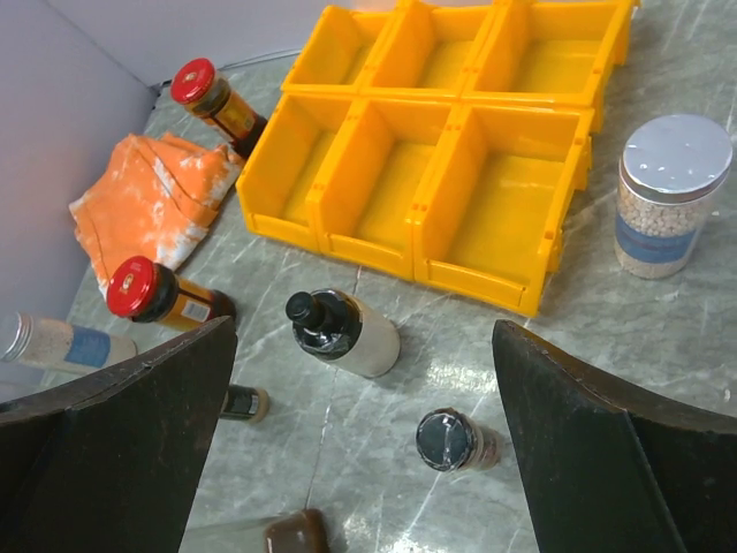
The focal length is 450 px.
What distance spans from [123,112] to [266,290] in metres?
0.538

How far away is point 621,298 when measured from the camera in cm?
39.2

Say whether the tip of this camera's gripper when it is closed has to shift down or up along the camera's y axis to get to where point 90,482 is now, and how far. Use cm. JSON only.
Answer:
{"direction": "down", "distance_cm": 1.7}

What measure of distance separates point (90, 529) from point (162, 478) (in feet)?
0.079

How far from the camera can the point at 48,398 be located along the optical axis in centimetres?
8.3

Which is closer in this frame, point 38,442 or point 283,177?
point 38,442

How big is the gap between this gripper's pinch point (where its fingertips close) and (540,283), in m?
0.262

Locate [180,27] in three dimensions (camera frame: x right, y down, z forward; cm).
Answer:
(-31.9, -39.9, 72.4)

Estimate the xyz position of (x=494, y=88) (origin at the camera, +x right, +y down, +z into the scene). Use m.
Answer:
(0.122, -0.194, 0.470)

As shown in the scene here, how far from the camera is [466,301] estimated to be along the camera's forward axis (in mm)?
450

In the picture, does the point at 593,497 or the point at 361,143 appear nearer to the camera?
the point at 593,497

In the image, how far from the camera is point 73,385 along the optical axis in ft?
0.295

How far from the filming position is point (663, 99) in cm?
43.9

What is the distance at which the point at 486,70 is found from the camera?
447 millimetres

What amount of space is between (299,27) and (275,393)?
0.538 metres

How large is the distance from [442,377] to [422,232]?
0.140 metres

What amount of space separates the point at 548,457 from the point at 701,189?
0.780 feet

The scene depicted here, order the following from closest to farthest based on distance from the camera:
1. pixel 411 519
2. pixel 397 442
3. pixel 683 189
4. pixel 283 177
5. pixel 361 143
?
1. pixel 683 189
2. pixel 411 519
3. pixel 397 442
4. pixel 361 143
5. pixel 283 177

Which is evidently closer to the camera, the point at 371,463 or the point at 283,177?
the point at 371,463

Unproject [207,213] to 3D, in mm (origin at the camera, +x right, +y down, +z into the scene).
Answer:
(-235, -84, 626)

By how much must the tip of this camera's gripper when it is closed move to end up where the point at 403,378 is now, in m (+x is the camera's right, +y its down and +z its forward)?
(0.031, 0.084, 0.299)

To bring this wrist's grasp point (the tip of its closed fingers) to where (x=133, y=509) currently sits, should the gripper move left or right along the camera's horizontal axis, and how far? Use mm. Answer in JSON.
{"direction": "left", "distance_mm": 44}

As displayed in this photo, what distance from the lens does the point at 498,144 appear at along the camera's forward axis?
473 millimetres

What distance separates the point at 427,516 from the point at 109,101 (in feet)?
2.789

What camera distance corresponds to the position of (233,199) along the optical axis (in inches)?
25.44

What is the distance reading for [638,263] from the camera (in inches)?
14.41

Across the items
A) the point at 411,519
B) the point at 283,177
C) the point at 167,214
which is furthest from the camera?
the point at 167,214
